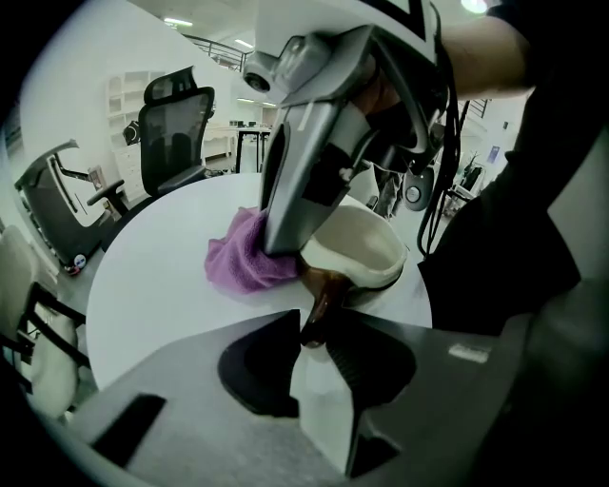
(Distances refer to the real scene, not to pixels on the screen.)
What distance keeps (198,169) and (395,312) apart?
28.19 inches

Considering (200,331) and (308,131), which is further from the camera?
(200,331)

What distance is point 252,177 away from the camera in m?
0.339

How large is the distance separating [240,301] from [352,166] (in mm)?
154

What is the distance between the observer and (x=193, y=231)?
0.182m

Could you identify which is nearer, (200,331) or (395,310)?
(200,331)

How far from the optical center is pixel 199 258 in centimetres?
15.6

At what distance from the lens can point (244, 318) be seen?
122mm

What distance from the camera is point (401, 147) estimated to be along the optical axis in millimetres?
81

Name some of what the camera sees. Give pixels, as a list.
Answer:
- mug (357, 252)

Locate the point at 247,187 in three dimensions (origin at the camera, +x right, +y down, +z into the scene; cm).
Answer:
(-14.4, -12.1, 30.0)

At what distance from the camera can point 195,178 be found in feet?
1.382

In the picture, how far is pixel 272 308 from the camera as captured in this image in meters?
0.135

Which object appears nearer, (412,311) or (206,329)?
(206,329)

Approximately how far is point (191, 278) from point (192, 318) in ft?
0.158

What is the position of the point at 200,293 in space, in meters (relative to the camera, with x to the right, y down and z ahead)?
(-0.120, 0.056, 0.127)

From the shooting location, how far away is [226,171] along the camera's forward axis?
2065mm

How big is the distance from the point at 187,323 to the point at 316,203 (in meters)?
0.160
